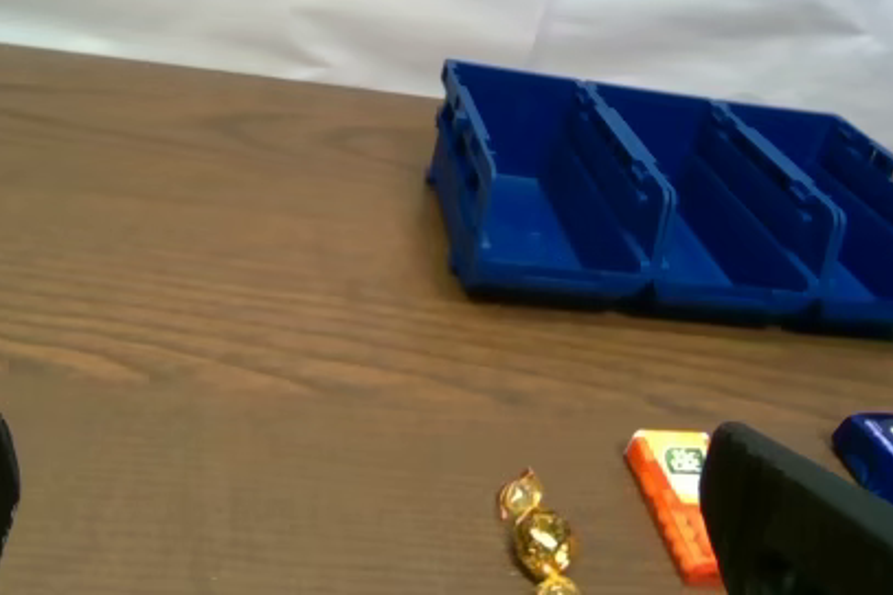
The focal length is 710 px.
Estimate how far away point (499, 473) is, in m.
0.30
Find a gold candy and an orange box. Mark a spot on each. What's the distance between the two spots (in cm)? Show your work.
Gold candy: pixel (543, 536), depth ≈ 26.8 cm
Orange box: pixel (663, 453), depth ≈ 30.9 cm
Offset in the image plane ≈ 6.6 cm
Depth offset = 30.9 - 26.8 = 4.1 cm
Distance = √(offset in the image plane² + depth offset²) = √(6.6² + 4.1²) = 7.8 cm
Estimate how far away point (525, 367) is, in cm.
35.8
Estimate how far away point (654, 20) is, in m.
0.58
